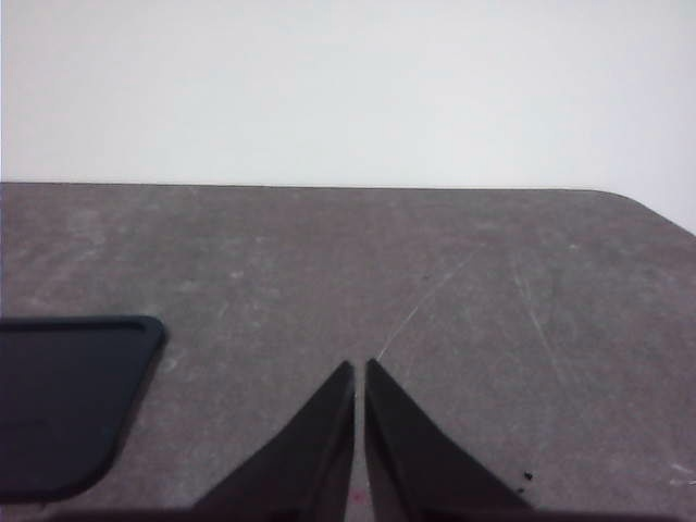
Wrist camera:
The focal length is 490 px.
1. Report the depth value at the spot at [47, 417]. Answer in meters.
0.294 meters
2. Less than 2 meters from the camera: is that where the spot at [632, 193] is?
yes
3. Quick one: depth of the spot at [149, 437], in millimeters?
289 millimeters
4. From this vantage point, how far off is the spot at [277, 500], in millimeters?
68 millimeters
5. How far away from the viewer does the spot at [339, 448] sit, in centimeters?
9.3 centimeters
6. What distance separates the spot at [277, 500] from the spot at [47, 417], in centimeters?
29.2 centimeters
